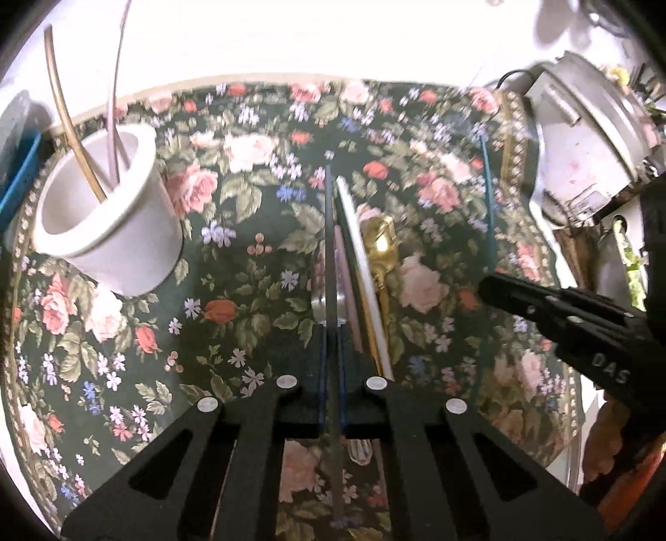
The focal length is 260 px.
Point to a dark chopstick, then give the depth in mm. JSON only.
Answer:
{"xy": [330, 233], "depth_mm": 148}

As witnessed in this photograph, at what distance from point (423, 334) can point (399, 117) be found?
0.943 ft

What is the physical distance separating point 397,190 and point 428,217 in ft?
0.138

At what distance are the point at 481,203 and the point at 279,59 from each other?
1.039 ft

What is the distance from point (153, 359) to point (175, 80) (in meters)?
0.315

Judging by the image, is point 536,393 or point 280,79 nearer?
point 536,393

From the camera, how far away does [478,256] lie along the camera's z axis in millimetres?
229

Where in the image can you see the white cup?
[113,225]

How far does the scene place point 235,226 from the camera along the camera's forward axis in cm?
19.2

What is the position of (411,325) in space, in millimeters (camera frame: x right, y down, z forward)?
(62, 46, 194)

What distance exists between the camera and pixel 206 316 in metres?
0.161

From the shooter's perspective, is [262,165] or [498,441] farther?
[262,165]

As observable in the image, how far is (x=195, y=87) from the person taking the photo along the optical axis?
0.225 meters

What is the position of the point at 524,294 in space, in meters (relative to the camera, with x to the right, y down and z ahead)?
(0.106, 0.014, 0.113)

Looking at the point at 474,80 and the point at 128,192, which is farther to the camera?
the point at 474,80

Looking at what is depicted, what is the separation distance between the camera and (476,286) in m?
0.215

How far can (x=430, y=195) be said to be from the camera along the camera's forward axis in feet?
0.840

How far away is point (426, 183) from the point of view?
265 mm

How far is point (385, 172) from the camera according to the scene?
255mm
